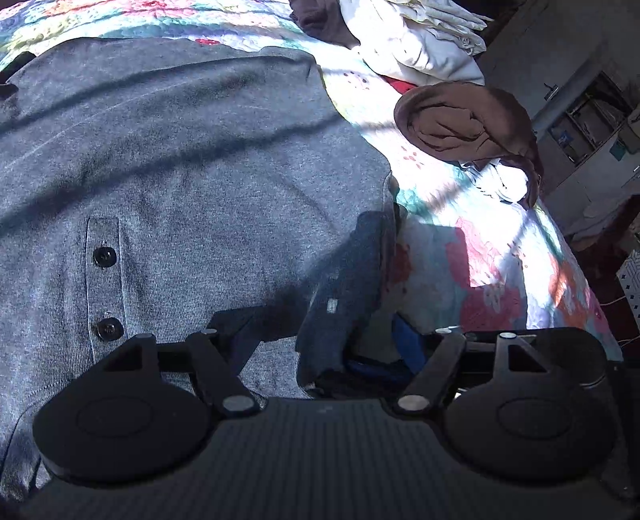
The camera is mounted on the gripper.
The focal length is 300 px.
The range from the camera to the point at [69, 295] is 11.1cm.
The z-distance from the camera to the flowered quilt at [492, 260] is 32.6cm.
The rolled brown garment at [460, 124] lies at roughly 33.3cm from the camera.
The point at [327, 23] has a depth from the camera of 43.1cm.
Relative to the camera, the point at [107, 236] sits at a depth of 13.6cm.
The depth of the point at [180, 36] is 27.8cm.
